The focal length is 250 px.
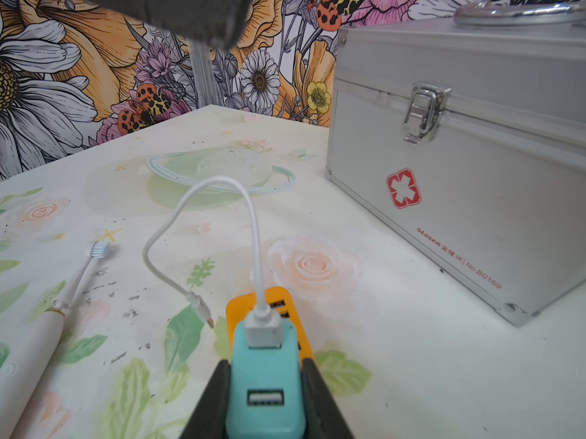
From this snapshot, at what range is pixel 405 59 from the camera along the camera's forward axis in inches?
8.60

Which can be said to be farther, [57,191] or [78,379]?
[57,191]

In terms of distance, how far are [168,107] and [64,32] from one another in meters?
0.235

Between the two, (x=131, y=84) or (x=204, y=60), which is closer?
(x=131, y=84)

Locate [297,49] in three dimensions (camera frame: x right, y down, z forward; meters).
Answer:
(0.005, -0.331, 0.534)

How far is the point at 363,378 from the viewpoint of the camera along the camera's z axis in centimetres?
16.9

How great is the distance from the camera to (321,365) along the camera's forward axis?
6.83 inches

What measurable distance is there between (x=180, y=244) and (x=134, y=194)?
14.6cm

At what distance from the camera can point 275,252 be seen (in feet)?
0.826

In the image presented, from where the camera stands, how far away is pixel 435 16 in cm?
39.6

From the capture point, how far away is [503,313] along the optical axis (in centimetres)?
20.4

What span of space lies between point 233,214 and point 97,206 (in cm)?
20.1

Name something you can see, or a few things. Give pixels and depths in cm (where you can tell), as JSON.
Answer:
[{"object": "orange power strip", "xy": [277, 296]}, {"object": "silver first-aid case", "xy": [471, 171], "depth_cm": 19.6}, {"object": "teal USB adapter", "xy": [264, 383], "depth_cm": 7.2}, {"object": "short white charging cable", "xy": [146, 252]}]

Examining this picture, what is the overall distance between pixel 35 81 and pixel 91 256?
42.1 cm

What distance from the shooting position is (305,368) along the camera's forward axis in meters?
0.077

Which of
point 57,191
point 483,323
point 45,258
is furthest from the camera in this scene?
point 57,191

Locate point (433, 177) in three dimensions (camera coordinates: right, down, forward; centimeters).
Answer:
(11.6, -3.2, 22.3)

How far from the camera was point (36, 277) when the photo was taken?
22.2 cm
